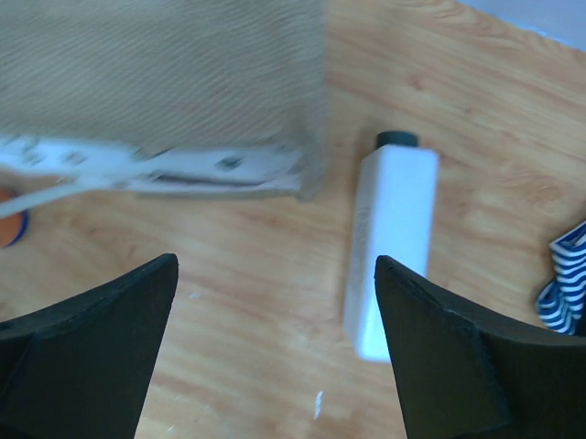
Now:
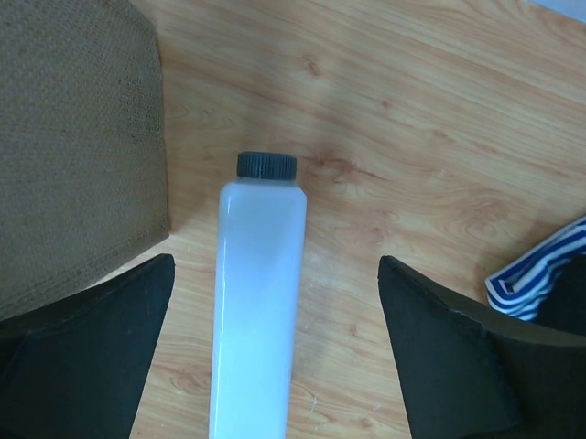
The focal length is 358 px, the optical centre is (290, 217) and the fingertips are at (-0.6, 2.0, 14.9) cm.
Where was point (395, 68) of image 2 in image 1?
[475, 86]
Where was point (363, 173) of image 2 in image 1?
[452, 160]
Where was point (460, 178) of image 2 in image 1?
[524, 167]
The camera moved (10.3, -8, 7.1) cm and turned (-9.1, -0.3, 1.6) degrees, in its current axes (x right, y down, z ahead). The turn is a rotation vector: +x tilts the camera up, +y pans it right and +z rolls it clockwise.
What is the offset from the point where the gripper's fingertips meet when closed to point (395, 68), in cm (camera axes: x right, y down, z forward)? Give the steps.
Same point in image 1: (475, 86)
Lens distortion: small
Corrected for the turn = (475, 86) rotated by (9.1, 0.3, -1.6) degrees = (487, 11)
Parallax in x = 487 − 395 = 92 px
Pixels from centre = 487 − 290 = 197 px
Depth = (focal length × move right − pixels from centre × move ahead) / parallax = (358 × 10.3 − 197 × 7.1) / 92 = (3687.4 − 1398.7) / 92 = 2288.7 / 92 = 24.9 cm
Right of the camera ≈ 7.4 cm
Down from the camera ≈ -10.5 cm
From the fingertips = (right, down, depth) − fingertips = (7.4, -10.5, 24.9) − (-0.6, 2.0, 14.9) = (8.0, -12.5, 10.0) cm
Would closing now pinch that exact spot? no
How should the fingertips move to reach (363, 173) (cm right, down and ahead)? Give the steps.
Same point in image 1: (452, 160)
Lens distortion: small
Corrected for the turn = (452, 160) rotated by (9.1, 0.3, -1.6) degrees = (458, 95)
Parallax in x = 458 − 363 = 95 px
Pixels from centre = 458 − 290 = 168 px
Depth = (focal length × move right − pixels from centre × move ahead) / parallax = (358 × 10.3 − 168 × 7.1) / 95 = (3687.4 − 1192.8) / 95 = 2494.6 / 95 = 26.3 cm
Right of the camera = (x − centre x) × depth / focal length = (363 − 290) × 26.3 / 358 = 5.4 cm
Down from the camera = (y − centre y) × depth / focal length = (173 − 217) × 26.3 / 358 = -3.2 cm
From the fingertips = (right, down, depth) − fingertips = (5.4, -3.2, 26.3) − (-0.6, 2.0, 14.9) = (6.0, -5.2, 11.4) cm
Would closing now pinch that exact spot? no
